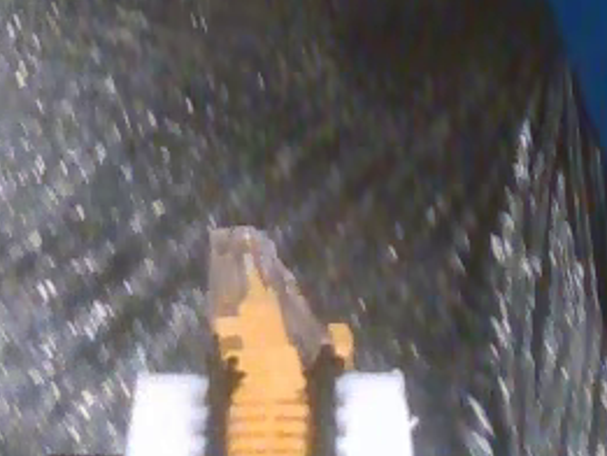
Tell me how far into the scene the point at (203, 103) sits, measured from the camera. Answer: Approximately 451 millimeters
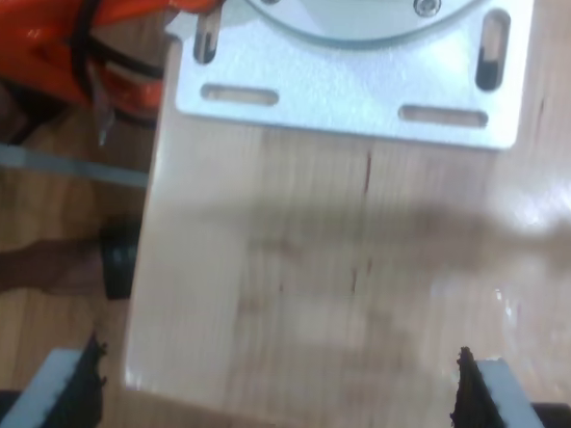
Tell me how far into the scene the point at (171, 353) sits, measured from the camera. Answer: Approximately 248 millimeters
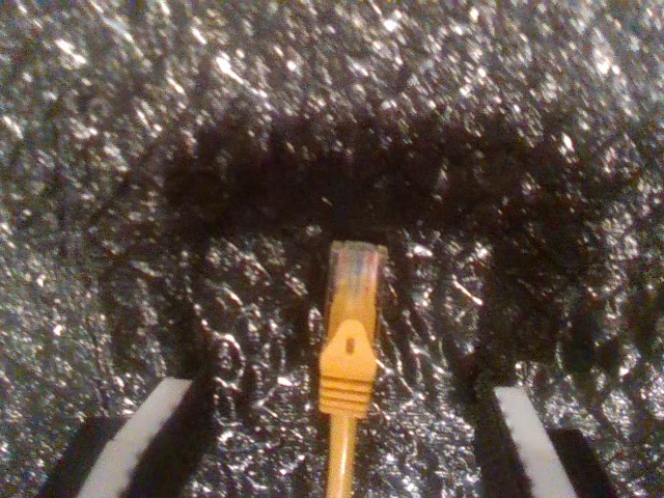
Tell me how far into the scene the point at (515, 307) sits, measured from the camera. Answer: Approximately 139 millimeters
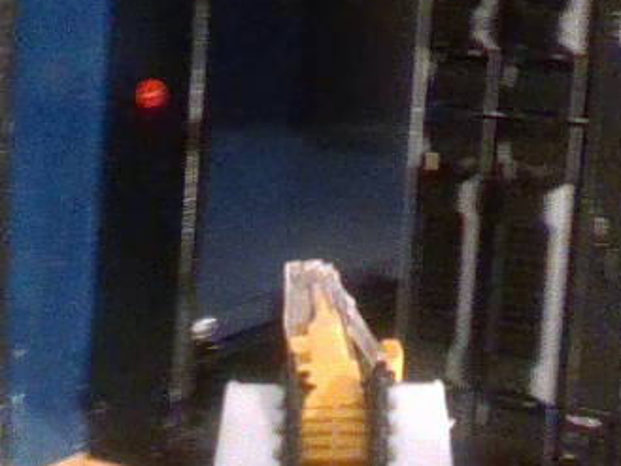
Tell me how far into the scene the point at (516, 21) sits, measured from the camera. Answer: Approximately 351 millimeters
